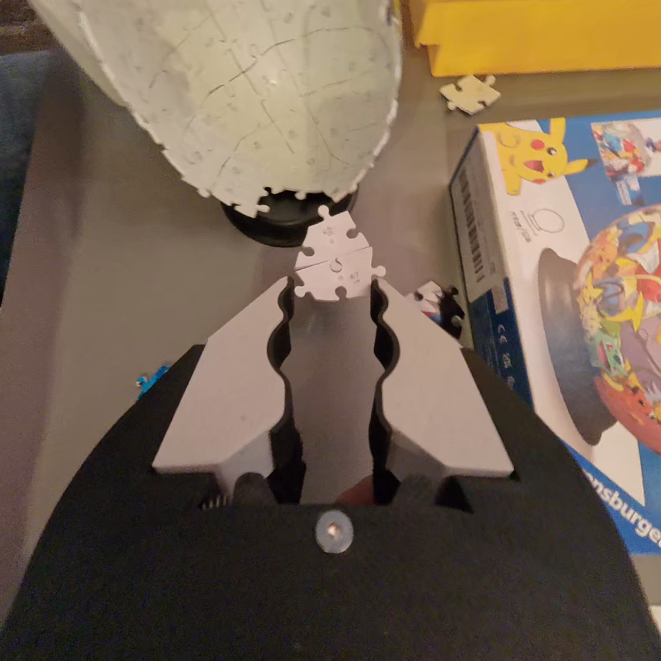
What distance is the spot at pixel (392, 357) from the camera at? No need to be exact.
4 in
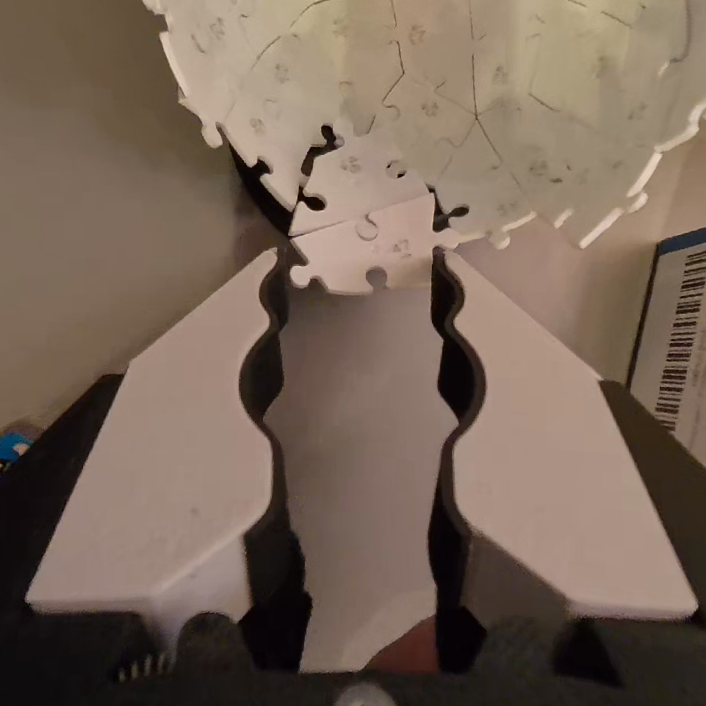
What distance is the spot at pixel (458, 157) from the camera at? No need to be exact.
7 in
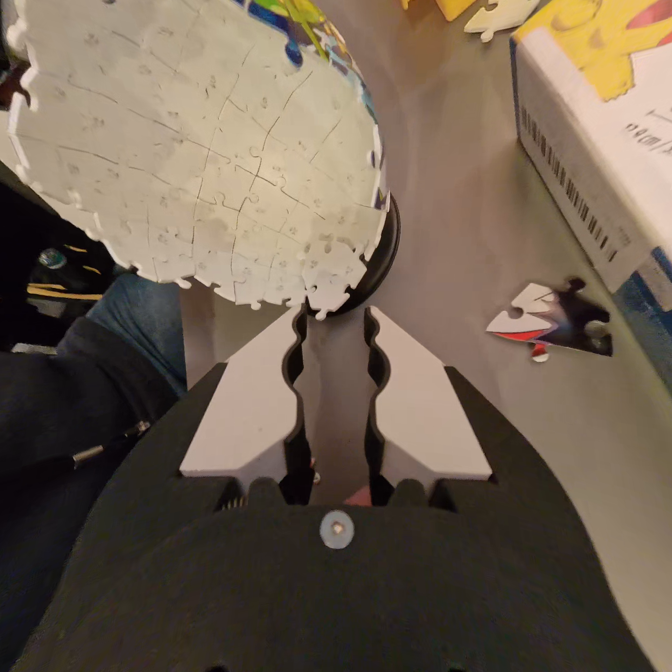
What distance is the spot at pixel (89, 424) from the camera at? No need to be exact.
9 in
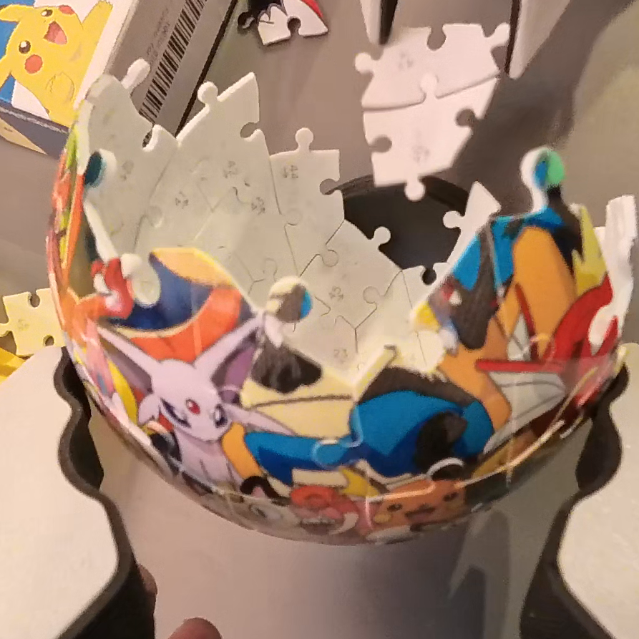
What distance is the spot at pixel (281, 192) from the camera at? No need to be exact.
8 in
